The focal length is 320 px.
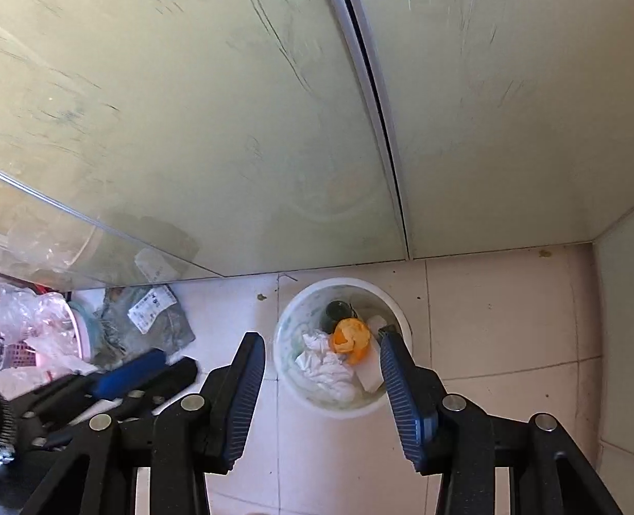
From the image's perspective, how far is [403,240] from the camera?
0.342 metres

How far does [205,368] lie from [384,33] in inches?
26.18

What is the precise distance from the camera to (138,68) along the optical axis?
0.108 m

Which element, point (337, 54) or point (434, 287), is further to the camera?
point (434, 287)

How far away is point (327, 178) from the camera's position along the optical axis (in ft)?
0.714

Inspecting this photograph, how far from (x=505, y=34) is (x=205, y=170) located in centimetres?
19.3

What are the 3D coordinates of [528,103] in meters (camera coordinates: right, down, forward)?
(0.110, -0.081, 0.124)

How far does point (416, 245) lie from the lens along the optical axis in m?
0.360

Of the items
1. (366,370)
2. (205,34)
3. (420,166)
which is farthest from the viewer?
(366,370)

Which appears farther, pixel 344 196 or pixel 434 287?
pixel 434 287

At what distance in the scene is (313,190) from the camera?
23.4 cm

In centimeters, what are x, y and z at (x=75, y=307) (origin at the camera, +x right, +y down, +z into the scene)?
(-65.2, 13.0, 67.1)

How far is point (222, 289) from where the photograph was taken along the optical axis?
647 millimetres

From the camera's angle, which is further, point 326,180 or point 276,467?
point 276,467

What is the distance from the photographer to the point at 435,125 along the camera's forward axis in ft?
0.508

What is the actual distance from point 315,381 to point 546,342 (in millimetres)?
371

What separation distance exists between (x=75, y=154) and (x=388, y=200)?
23.8 centimetres

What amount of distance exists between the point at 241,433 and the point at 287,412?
0.526 meters

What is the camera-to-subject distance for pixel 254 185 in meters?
0.225

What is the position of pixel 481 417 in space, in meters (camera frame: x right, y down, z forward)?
(0.041, 0.040, 0.064)

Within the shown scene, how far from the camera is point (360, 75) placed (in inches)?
4.90

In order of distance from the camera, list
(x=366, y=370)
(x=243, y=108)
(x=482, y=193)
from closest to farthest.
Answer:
(x=243, y=108), (x=482, y=193), (x=366, y=370)

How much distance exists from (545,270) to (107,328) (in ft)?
3.074
